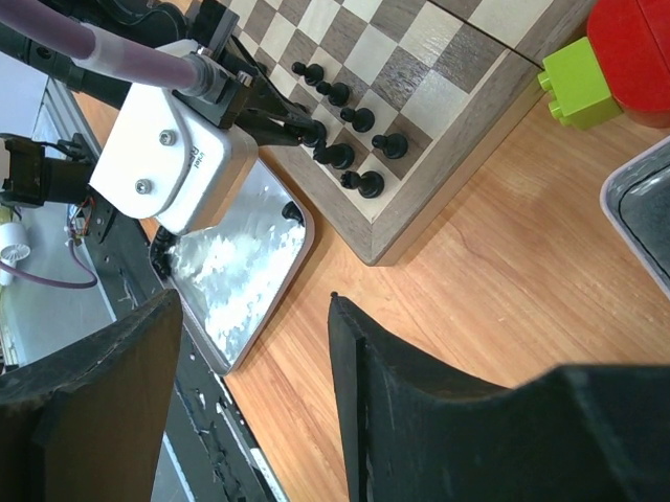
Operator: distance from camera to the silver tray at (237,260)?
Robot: ~0.413 m
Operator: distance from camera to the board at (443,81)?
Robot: ~0.256 m
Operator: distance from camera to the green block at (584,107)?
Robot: ~0.202 m
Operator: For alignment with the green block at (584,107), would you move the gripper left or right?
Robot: right
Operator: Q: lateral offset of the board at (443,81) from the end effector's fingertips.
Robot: right 0.104 m
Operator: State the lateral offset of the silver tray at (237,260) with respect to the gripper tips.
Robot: left 0.026 m
